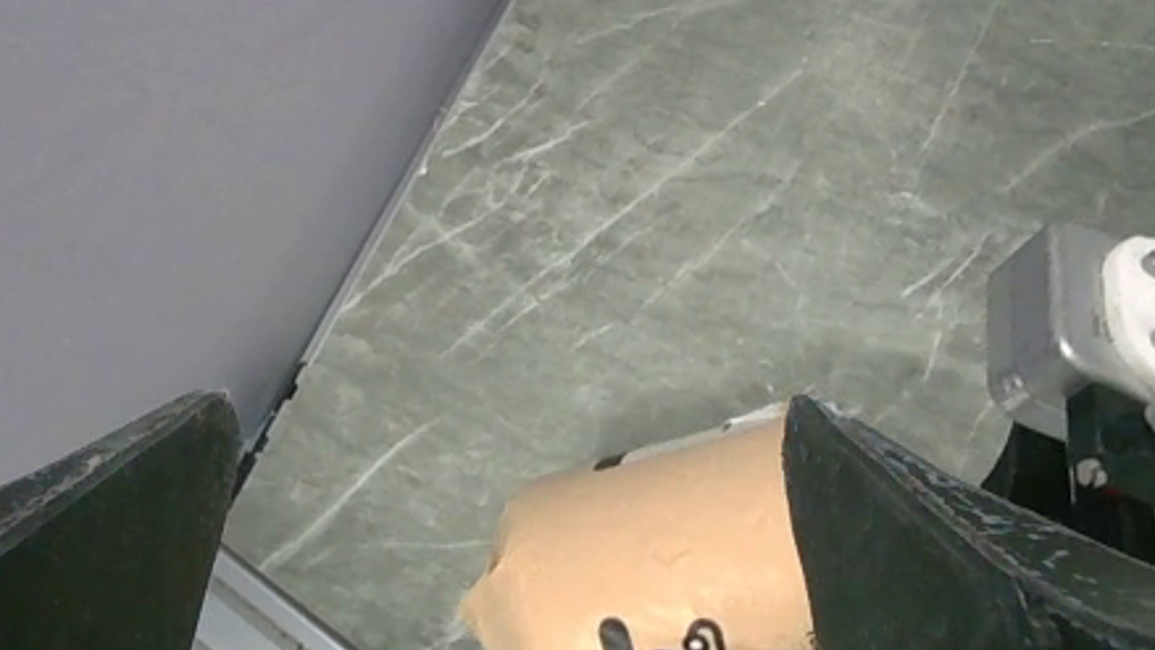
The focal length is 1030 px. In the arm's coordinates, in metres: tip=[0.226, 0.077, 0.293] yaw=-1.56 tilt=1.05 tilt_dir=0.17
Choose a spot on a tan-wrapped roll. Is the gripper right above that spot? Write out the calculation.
Tan-wrapped roll: at (640, 598)
Where the gripper would land: (715, 439)
Gap right in the picture ~ -0.024 m
Gap up in the picture ~ -0.050 m
Picture right, in the arm's axes = (cos(yaw), sin(yaw)) = (cos(-1.56), sin(-1.56)) = (0.011, -1.000)
Picture up, in the arm's axes = (-sin(yaw), cos(yaw)) = (1.000, 0.011)
Move = gap right * picture right + gap up * picture up = -0.024 * (0.011, -1.000) + (-0.050) * (1.000, 0.011) = (-0.050, 0.023) m
New position = tip + move = (0.226, 0.077) + (-0.050, 0.023) = (0.176, 0.100) m
Distance to move = sqrt((-0.050)**2 + 0.023**2) = 0.055 m
Lined up (within 0.02 m)? 0.055 >= 0.02, so no
